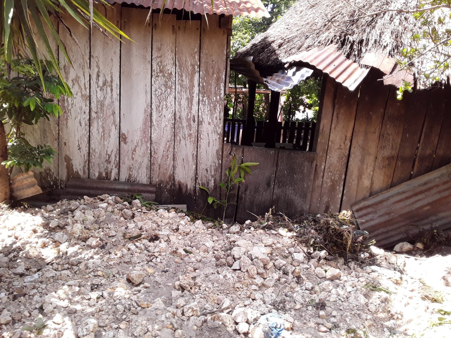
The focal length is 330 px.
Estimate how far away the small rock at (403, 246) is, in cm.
363.7
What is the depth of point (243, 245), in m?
2.883
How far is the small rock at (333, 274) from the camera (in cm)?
276.2
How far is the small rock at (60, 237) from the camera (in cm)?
270.1
